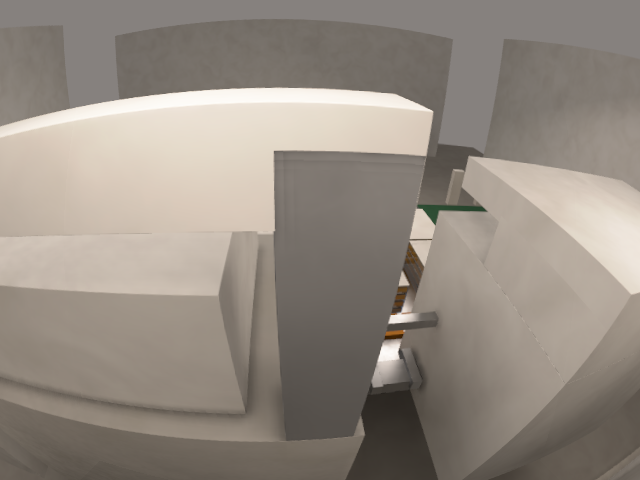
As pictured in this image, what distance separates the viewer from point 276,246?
38.8cm

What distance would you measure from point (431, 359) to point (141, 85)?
29.937 ft

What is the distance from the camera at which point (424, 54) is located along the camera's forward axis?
7547mm

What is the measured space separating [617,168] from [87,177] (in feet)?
16.826

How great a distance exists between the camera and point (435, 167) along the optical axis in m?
8.345

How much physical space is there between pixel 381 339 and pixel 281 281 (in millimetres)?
203

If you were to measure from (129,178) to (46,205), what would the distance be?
5.64 inches

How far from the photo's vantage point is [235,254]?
0.733 m

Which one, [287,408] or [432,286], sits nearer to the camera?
[287,408]

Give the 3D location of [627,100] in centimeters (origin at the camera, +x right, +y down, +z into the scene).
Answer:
(402.8, -182.7, 262.4)

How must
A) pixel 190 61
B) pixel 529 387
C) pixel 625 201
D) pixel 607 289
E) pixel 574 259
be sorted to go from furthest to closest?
pixel 190 61 > pixel 625 201 > pixel 529 387 > pixel 574 259 > pixel 607 289

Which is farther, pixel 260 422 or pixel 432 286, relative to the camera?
pixel 432 286

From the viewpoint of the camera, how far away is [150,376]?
64.0cm

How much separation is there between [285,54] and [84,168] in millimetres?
8414

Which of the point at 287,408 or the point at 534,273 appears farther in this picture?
the point at 534,273

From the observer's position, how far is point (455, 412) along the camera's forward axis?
4.361ft

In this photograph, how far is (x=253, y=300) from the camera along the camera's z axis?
3.701 feet

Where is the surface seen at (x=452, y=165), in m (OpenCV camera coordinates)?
(3.801, -2.137, 8.668)

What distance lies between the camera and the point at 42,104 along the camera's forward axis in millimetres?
3961

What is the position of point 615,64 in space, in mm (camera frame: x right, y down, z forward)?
(4018, -2386, 2656)

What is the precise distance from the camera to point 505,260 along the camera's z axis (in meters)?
1.055

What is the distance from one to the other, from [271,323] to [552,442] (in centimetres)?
160.1

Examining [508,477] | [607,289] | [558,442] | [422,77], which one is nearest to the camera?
[607,289]
